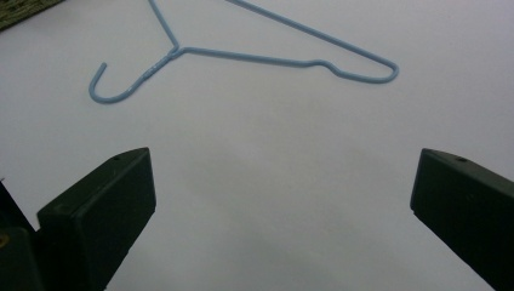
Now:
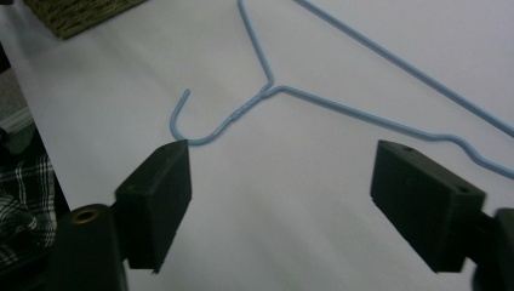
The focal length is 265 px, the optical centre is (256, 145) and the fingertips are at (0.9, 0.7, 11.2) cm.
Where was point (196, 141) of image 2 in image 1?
[113, 98]
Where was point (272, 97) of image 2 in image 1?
[178, 58]
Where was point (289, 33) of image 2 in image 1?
[190, 10]
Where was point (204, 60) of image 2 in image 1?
[117, 39]
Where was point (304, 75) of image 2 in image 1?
[204, 38]
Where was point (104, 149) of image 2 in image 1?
[28, 120]
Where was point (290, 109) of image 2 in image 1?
[195, 64]
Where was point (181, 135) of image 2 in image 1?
[100, 97]
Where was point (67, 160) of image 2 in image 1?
out of view
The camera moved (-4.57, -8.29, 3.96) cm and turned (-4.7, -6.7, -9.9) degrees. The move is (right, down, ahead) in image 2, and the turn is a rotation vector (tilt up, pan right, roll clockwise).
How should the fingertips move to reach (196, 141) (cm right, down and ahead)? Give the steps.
Match in image 1: (113, 98)
Lens distortion: small
Corrected for the turn = (113, 98) rotated by (4.7, 6.7, 9.9) degrees = (160, 58)
Shift in y = 58 - 141 = -83 px
Pixels from centre = 58 - 145 = -87 px
Depth = (focal length * move down - pixels from centre * move ahead) / shift = (265 * (-8.29) - (-87) * 3.96) / (-83) = (-2196.85 - (-344.52)) / (-83) = -1852.33 / (-83) = 22.3 cm
Right of the camera = (x - centre x) * depth / focal length = (196 - 256) * 22.3 / 265 = -5.0 cm
Down from the camera = (y - centre y) * depth / focal length = (141 - 145) * 22.3 / 265 = -0.3 cm
Offset = (right, down, depth) - fingertips = (-5.0, -0.3, 22.3) - (0.9, 0.7, 11.2) = (-5.9, -1.0, 11.1) cm
Between the fingers? no
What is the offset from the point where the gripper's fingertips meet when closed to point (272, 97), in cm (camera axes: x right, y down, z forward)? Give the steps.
Match in image 1: (178, 58)
Lens distortion: small
Corrected for the turn = (178, 58) rotated by (4.7, 6.7, 9.9) degrees = (227, 26)
Shift in y = 26 - 97 = -71 px
Pixels from centre = 26 - 145 = -119 px
Depth = (focal length * move down - pixels from centre * move ahead) / shift = (265 * (-8.29) - (-119) * 3.96) / (-71) = (-2196.85 - (-471.24)) / (-71) = -1725.61 / (-71) = 24.3 cm
Right of the camera = (x - centre x) * depth / focal length = (272 - 256) * 24.3 / 265 = 1.5 cm
Down from the camera = (y - centre y) * depth / focal length = (97 - 145) * 24.3 / 265 = -4.4 cm
Offset = (right, down, depth) - fingertips = (1.5, -4.4, 24.3) - (0.9, 0.7, 11.2) = (0.6, -5.1, 13.1) cm
Between the fingers? no
